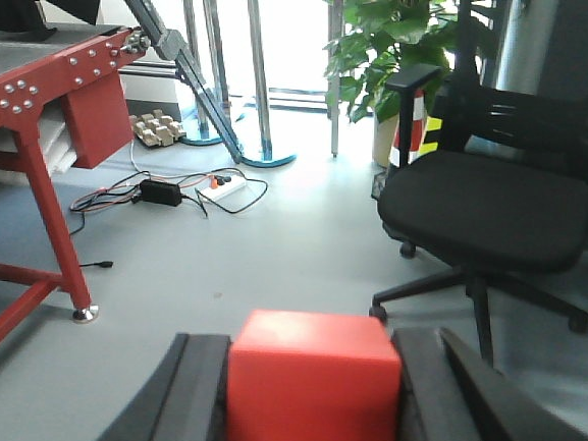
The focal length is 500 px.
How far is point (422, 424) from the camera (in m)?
0.079
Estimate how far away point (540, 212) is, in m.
1.225
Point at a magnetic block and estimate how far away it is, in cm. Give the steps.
Position in the image: (313, 389)
Endpoints: (227, 399), (396, 399)
Apparent size = 396 - 227 = 169 px
Physical size: about 3.0 cm
Depth = focal length * physical size / apparent size = 500 * 3.0 / 169 = 8.9 cm
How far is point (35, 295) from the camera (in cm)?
146.4
